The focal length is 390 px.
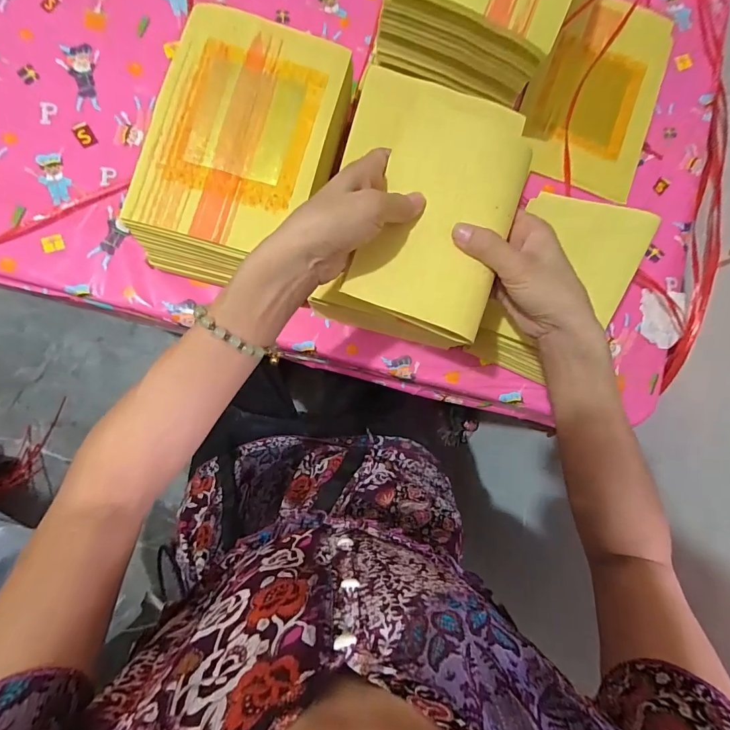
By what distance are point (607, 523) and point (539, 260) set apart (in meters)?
0.228

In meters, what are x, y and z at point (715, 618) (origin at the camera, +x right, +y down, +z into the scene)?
(0.329, 0.238, 0.362)

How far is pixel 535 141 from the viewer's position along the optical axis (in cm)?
47.9

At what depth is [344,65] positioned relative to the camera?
0.388m

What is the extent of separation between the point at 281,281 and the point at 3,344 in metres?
1.244

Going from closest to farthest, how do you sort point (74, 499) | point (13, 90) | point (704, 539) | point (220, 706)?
point (220, 706), point (74, 499), point (704, 539), point (13, 90)

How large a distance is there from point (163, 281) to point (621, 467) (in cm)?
48.1

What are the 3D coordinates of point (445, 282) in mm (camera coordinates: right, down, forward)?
(63, -64, 304)

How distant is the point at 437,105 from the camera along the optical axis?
1.183 ft

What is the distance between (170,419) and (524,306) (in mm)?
272

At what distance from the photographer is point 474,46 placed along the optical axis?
379mm

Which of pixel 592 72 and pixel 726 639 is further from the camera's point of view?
pixel 592 72

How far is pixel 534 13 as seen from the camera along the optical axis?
1.161ft

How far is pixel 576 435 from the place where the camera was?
0.326 m

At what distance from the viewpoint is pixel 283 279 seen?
26.3 centimetres

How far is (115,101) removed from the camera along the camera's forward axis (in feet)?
1.467

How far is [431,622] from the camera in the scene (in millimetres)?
232

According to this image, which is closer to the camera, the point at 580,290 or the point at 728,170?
the point at 580,290

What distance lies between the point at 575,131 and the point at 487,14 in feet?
0.673

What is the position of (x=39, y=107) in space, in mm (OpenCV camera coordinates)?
(-356, -282, 436)

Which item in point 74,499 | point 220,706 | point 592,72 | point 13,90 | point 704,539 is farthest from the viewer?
point 592,72

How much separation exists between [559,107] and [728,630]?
584 mm

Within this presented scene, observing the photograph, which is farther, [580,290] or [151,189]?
[151,189]
